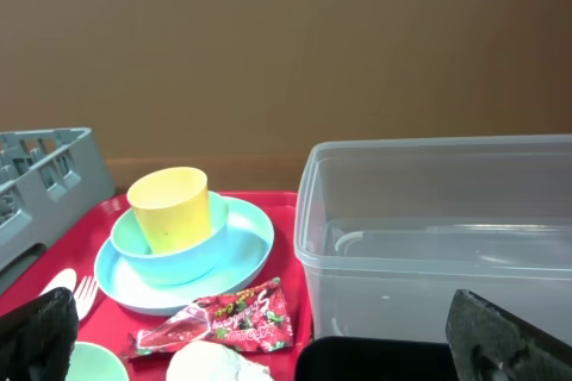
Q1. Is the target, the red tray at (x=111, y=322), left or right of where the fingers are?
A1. left

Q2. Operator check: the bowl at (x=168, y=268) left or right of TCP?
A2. left

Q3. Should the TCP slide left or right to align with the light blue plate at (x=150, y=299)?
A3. left

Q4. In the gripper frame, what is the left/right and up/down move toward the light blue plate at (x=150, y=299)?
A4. left: 0.102 m and down: 0.183 m

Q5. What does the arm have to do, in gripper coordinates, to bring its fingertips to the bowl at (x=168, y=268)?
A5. left: 0.085 m, down: 0.156 m and forward: 0.204 m

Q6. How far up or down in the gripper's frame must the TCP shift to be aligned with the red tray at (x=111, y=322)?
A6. down: 0.196 m

